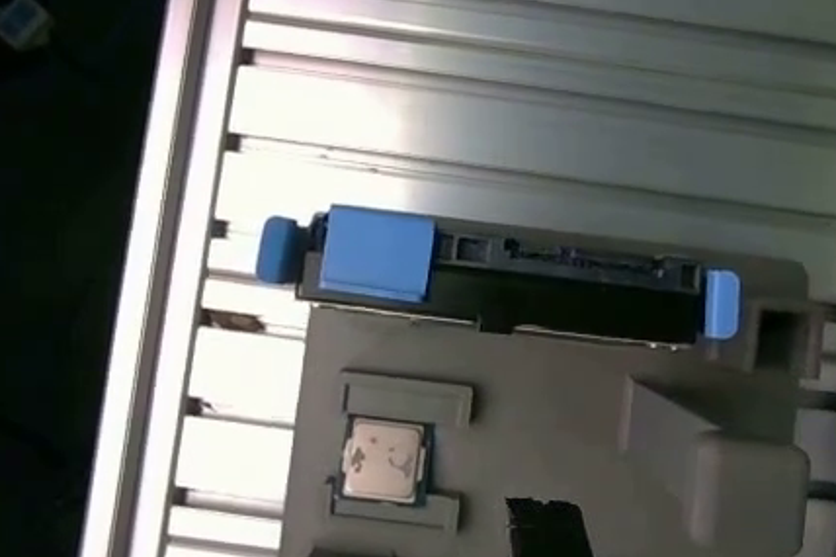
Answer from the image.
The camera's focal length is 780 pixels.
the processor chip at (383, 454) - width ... 3.3cm
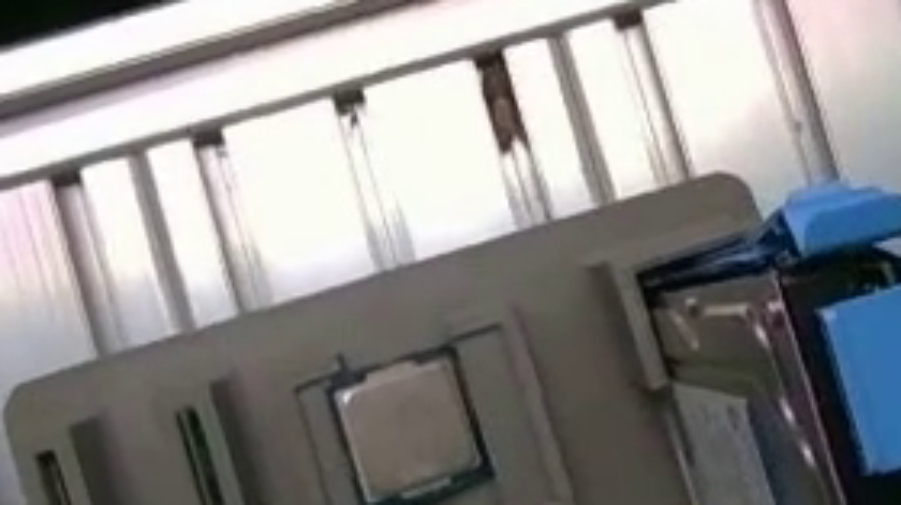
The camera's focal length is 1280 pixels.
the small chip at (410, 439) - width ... 3.1cm
